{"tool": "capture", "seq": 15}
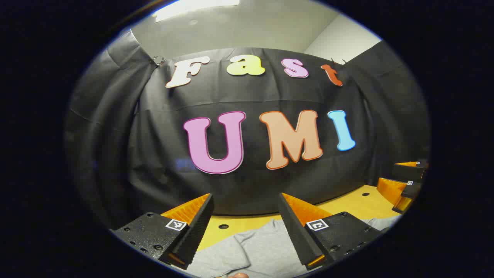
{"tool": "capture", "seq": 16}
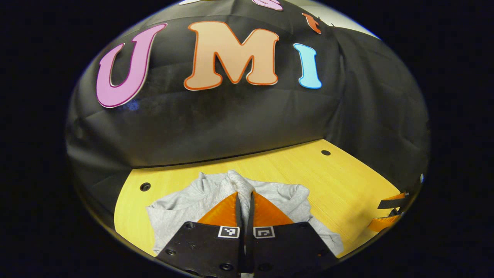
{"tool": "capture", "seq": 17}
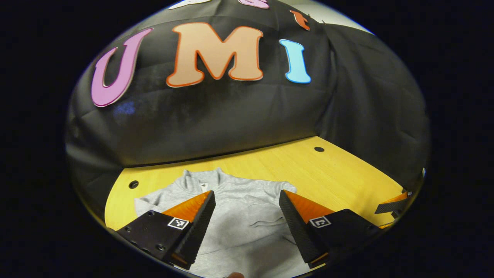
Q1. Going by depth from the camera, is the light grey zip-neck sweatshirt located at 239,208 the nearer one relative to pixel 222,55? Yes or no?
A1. yes

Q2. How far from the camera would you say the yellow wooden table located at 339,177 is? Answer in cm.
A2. roughly 33.6 cm

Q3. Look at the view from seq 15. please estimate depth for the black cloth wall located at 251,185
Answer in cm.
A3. roughly 55.8 cm

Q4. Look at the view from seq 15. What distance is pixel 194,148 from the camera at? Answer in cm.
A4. roughly 57.0 cm

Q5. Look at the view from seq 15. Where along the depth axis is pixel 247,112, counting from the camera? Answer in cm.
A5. roughly 60.2 cm

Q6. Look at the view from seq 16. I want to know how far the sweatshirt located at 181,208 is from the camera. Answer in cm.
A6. roughly 26.5 cm

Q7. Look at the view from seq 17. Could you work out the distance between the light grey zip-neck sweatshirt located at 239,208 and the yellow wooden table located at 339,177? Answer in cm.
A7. roughly 36.6 cm

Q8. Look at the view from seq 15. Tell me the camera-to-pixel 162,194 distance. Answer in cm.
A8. roughly 50.8 cm

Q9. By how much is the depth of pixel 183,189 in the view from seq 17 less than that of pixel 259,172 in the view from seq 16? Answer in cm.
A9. 13.6 cm

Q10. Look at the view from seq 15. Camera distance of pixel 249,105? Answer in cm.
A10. roughly 61.0 cm

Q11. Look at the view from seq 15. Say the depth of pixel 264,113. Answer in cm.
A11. roughly 59.6 cm

